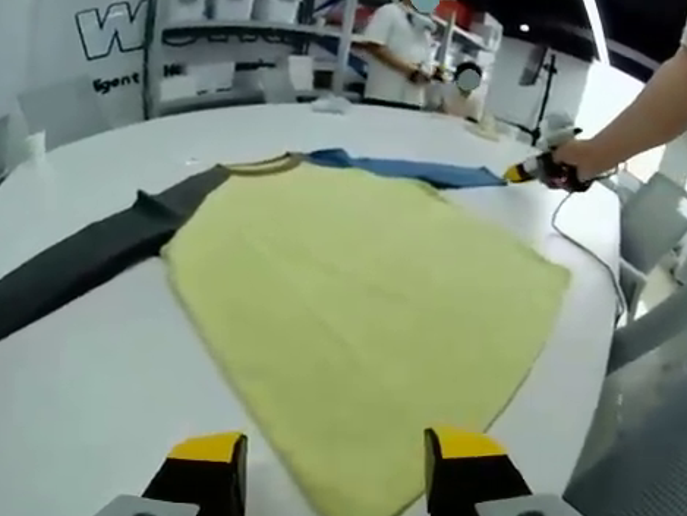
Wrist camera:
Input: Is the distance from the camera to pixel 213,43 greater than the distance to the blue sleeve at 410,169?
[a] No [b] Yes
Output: b
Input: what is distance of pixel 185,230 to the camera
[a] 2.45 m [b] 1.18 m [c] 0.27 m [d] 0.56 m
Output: c
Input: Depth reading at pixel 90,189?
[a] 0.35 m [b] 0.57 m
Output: a
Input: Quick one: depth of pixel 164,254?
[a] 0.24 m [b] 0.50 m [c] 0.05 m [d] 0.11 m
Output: a
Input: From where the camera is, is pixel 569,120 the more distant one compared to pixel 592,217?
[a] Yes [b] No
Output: b
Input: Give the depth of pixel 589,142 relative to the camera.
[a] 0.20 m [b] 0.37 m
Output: b
